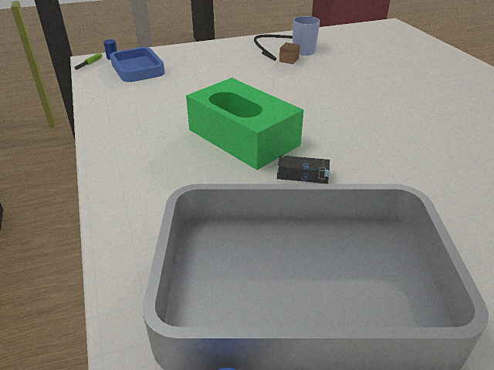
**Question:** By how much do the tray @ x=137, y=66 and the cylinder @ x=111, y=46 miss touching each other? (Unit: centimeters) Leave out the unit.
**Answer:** 0.9

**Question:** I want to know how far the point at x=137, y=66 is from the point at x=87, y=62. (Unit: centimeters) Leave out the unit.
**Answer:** 9.4

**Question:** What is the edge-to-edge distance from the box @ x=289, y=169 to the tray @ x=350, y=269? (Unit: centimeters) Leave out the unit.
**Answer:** 6.3

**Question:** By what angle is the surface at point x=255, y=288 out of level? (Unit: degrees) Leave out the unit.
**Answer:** 0

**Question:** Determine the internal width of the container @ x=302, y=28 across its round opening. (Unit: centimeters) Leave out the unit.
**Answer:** 4.6

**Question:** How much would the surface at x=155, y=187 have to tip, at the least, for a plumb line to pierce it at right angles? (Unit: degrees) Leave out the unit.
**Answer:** 0

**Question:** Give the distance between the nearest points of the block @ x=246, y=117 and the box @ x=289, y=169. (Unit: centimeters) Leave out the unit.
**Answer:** 1.5

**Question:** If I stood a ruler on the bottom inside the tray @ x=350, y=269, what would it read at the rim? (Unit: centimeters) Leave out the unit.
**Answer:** 4.0

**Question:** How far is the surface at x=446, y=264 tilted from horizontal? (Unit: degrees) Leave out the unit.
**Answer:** 90

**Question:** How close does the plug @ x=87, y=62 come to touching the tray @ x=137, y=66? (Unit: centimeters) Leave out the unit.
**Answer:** 3.0

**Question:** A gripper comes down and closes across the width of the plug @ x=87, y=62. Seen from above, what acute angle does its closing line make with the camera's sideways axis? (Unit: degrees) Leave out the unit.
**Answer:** 24

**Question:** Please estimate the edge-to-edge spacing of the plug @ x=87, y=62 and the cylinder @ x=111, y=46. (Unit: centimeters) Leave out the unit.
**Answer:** 0.8

